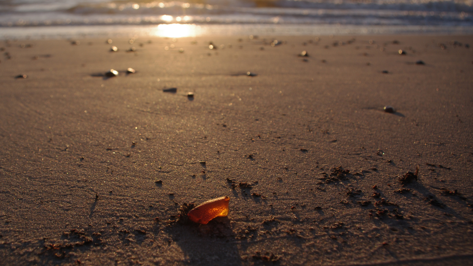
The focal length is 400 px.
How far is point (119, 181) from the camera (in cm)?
37.1
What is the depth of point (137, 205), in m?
0.35
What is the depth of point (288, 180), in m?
0.37
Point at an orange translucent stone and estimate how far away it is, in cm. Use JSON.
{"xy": [210, 210], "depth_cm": 32.9}
